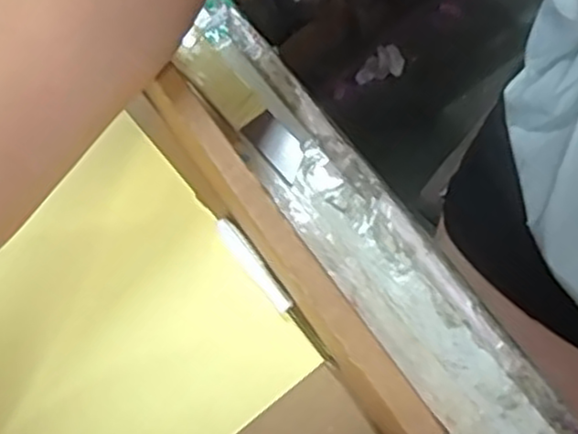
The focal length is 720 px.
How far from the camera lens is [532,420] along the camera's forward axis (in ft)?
0.914

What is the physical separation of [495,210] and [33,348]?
30.8cm

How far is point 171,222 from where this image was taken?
1.110 ft

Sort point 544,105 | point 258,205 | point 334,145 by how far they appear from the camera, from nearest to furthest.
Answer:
point 258,205 < point 334,145 < point 544,105

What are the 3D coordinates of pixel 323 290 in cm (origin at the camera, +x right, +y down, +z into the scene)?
(1.2, 2.6, 25.7)

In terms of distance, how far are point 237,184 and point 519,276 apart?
0.256 meters

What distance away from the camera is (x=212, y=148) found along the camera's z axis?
11.37 inches

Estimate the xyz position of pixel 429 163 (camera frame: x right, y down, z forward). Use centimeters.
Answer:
(22.5, -8.5, 115.6)

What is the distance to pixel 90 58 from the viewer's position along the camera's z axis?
0.909ft

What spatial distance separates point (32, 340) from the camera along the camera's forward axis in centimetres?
32.4

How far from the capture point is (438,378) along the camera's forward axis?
292 mm

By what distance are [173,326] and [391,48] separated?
0.970 metres

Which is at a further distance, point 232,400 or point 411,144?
point 411,144

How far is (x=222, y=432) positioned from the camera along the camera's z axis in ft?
0.964

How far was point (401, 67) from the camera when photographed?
1.197 m

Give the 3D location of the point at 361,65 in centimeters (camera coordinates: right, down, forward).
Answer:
(11.9, -24.7, 119.2)

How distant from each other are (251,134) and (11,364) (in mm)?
152

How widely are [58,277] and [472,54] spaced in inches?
38.61

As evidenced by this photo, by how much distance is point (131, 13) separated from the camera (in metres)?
0.280

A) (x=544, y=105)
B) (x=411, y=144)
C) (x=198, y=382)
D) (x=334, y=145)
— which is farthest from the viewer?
(x=411, y=144)

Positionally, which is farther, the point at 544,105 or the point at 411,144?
the point at 411,144

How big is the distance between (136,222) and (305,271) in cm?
11.2

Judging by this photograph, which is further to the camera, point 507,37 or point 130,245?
point 507,37
